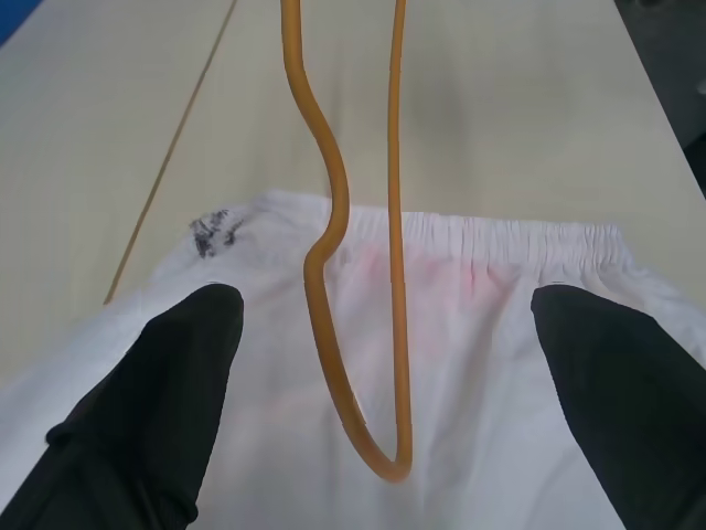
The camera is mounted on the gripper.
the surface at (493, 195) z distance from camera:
11 in
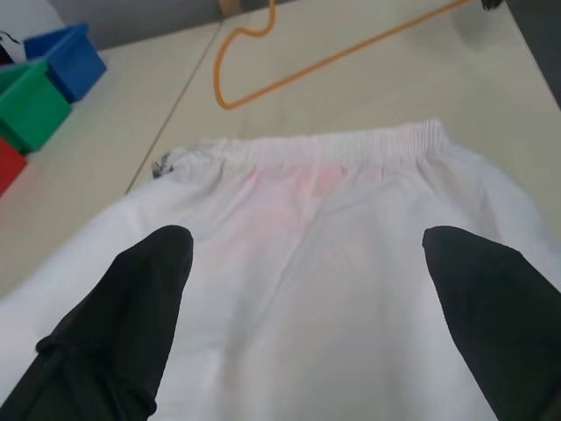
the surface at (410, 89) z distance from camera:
13 in
